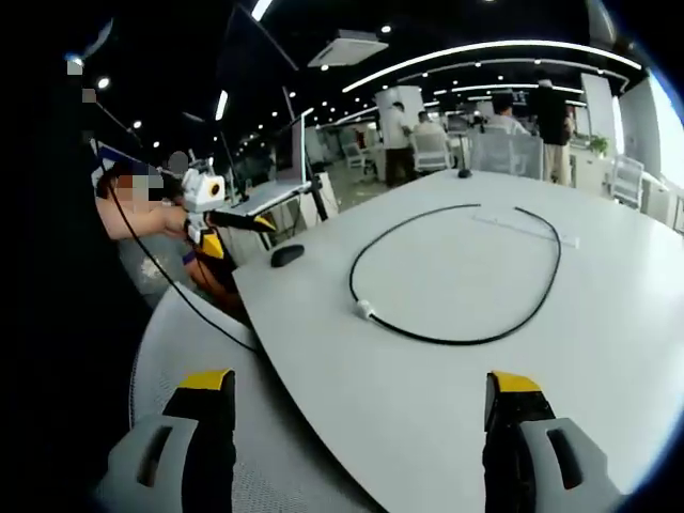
1. What is the true 3D distance from pixel [328, 204] to pixel [482, 376]?
[A] 226.1 centimetres
[B] 484.5 centimetres
[C] 1038.2 centimetres
[A] 226.1 centimetres
2. Quick one: depth of pixel [252, 410]?
[A] 38.5 centimetres
[B] 21.8 centimetres
[B] 21.8 centimetres
3. how far away is pixel [421, 351] from the camera in this shot
[A] 121.7 centimetres
[B] 258.4 centimetres
[C] 57.3 centimetres
[D] 27.0 centimetres
[D] 27.0 centimetres
4. Tell me the distance from the viewpoint to pixel [328, 204].
[A] 230.0 centimetres
[B] 376.2 centimetres
[A] 230.0 centimetres
5. How far from the camera would you say pixel [343, 375] is?
[A] 26.7 centimetres
[B] 13.4 centimetres
[A] 26.7 centimetres
